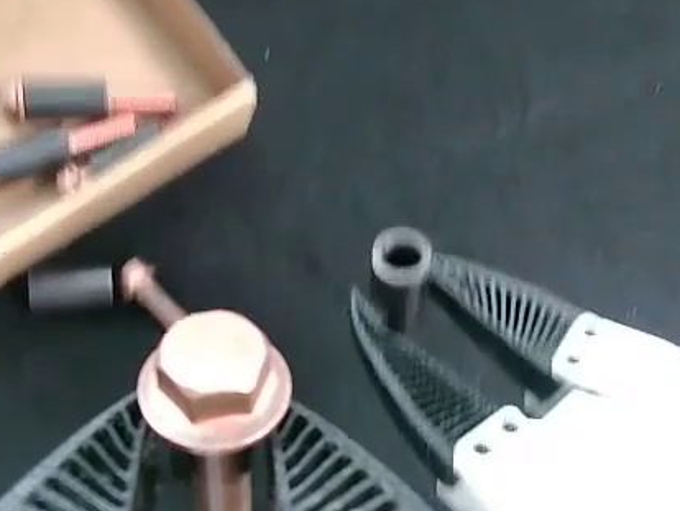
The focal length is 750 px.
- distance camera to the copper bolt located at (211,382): 10.8 cm.
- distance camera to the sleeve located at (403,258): 26.8 cm.
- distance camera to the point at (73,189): 31.4 cm.
